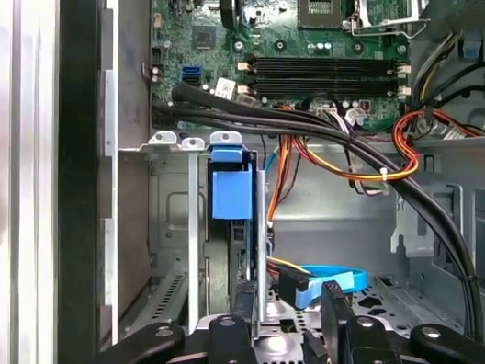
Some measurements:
### For my lab report, what is the width of the small square chip at column 202, row 33?
Close to 2.1 cm.

### please estimate depth for the small square chip at column 202, row 33
That's 34.0 cm.

### Distance of the white sticker at column 225, row 86 from the lens?
The depth is 27.2 cm.

